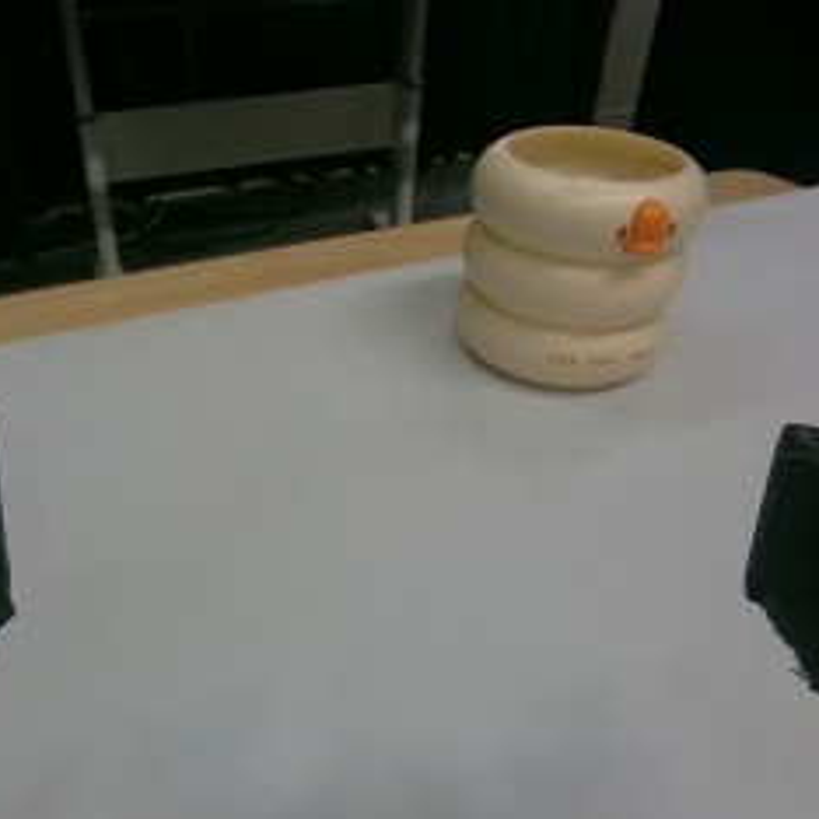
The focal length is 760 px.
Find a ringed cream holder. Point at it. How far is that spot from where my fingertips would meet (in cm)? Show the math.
Where the fingertips would meet: at (369, 471), depth ≈ 11.4 cm
Ringed cream holder: at (586, 190), depth ≈ 31.2 cm
Forward = object depth − fingertip depth = 31.2 − 11.4 = 19.8 cm
Right of the fingertips ≈ 10.6 cm
Down from the fingertips ≈ -10.2 cm
Total distance = √(forward² + right² + down²) = √(19.8² + 10.6² + (-10.2)²) = 24.7 cm
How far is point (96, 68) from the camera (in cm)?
182.8
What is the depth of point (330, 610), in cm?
26.4
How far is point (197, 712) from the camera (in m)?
0.234
